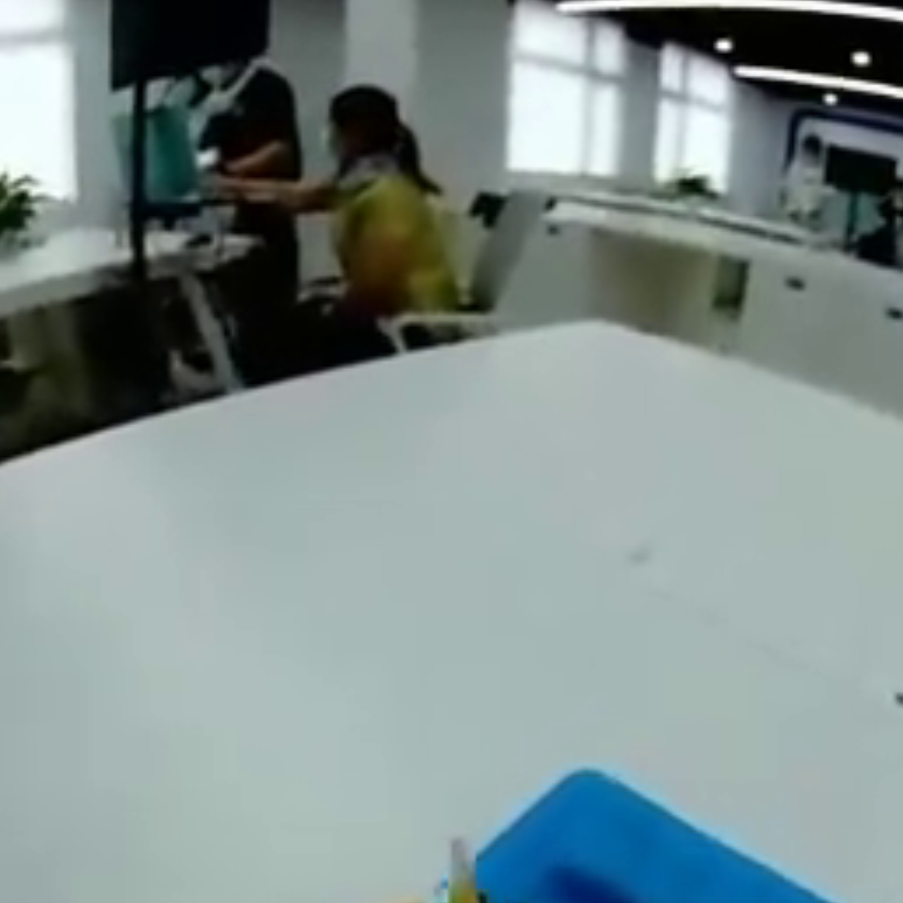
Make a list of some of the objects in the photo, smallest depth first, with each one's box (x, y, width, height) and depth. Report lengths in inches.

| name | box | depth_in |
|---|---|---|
| computer monitor | [116, 105, 87, 109] | 56.1 |
| office chair | [385, 189, 165, 161] | 77.9 |
| computer monitor | [822, 144, 78, 52] | 157.2 |

